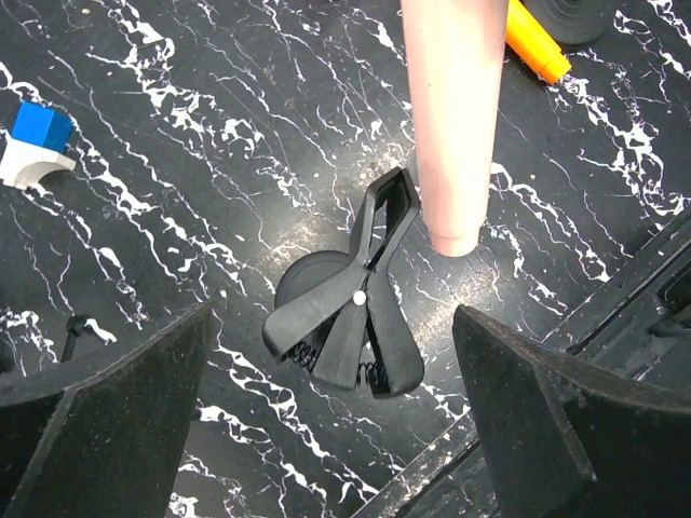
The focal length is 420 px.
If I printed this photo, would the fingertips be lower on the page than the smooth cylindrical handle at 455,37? yes
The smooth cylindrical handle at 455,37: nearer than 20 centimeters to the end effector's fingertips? yes
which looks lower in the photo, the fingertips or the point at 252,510 the point at 252,510
